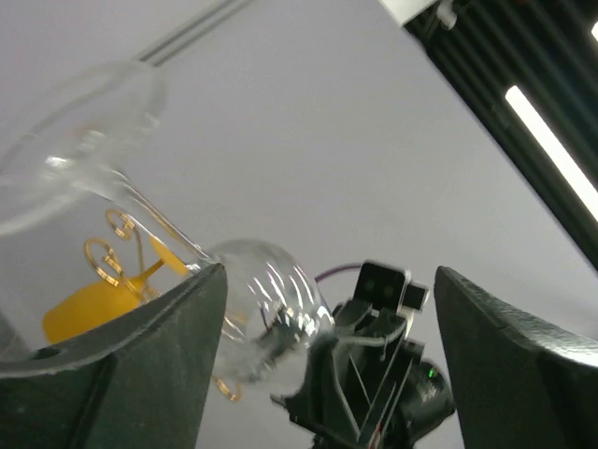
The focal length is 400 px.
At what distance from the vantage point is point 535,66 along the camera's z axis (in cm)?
217.2

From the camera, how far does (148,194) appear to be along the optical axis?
2.651ft

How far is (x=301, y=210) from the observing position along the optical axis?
0.800 meters

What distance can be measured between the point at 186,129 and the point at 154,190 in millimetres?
134

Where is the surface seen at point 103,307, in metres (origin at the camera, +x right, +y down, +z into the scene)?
(-0.236, 0.100, 0.512)

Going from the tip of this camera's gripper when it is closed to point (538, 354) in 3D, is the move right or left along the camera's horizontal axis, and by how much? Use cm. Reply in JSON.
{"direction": "right", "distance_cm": 3.1}

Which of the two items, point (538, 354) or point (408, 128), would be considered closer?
point (538, 354)

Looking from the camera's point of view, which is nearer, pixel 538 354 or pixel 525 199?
pixel 538 354

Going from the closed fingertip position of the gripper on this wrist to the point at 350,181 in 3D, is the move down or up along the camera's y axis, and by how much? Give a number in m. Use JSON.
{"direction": "up", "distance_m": 0.104}

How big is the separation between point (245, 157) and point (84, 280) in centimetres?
38.0

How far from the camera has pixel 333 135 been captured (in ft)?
2.658

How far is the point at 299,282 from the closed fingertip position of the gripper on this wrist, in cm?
4.3

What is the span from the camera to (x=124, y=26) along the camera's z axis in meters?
0.717

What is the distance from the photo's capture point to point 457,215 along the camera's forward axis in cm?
79.5

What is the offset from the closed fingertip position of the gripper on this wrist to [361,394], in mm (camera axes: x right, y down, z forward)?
(27, 89, 106)

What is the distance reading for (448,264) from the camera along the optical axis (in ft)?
2.588

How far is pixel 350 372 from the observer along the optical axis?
9.72 inches

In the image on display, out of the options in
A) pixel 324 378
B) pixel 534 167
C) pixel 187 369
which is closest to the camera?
pixel 187 369

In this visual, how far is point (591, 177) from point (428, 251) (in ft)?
7.333

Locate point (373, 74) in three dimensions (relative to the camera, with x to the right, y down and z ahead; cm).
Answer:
(15.3, -30.8, 81.7)

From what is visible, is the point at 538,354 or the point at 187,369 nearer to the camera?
the point at 538,354

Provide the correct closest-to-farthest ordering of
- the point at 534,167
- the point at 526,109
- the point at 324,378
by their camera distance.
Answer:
1. the point at 324,378
2. the point at 526,109
3. the point at 534,167

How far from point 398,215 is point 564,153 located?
87.93 inches

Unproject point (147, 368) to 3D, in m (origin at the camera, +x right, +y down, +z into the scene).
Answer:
(-0.031, 0.030, 0.087)

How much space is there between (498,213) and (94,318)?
2.383 ft

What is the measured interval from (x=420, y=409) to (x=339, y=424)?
0.134 m

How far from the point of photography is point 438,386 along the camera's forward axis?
1.150ft
